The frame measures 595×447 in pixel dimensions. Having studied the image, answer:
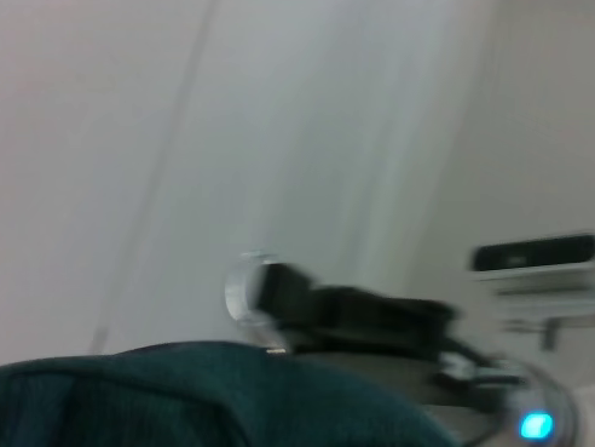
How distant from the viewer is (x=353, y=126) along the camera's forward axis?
104.1 centimetres

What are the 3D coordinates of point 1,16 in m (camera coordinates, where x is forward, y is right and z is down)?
(0.456, -0.177, -0.124)

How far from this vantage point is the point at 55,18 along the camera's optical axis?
1.626 feet

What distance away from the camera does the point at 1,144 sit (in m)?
0.482

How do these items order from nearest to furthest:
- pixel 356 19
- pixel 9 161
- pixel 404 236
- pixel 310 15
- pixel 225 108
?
pixel 9 161
pixel 225 108
pixel 310 15
pixel 356 19
pixel 404 236

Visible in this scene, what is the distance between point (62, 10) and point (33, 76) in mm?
49

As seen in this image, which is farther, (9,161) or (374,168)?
(374,168)

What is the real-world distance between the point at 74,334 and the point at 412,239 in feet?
3.277

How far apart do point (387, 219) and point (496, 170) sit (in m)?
0.301

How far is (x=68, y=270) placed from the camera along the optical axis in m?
0.575

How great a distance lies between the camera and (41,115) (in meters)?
0.506

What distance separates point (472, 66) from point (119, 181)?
1.094m

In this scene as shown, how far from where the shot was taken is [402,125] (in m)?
1.245

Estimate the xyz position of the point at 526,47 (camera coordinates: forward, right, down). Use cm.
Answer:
(150.7, 46.6, -35.6)

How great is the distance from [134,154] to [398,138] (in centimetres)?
71.5

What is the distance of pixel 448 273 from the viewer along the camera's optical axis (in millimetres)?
1475

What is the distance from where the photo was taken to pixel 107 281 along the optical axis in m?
0.623

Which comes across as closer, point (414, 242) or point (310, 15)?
point (310, 15)

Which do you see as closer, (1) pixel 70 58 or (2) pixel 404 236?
(1) pixel 70 58

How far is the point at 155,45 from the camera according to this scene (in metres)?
0.598

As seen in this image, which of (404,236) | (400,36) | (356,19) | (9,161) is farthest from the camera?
(404,236)

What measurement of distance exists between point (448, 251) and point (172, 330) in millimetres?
858

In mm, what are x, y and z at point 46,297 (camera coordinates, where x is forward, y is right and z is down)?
(560, -188, 56)
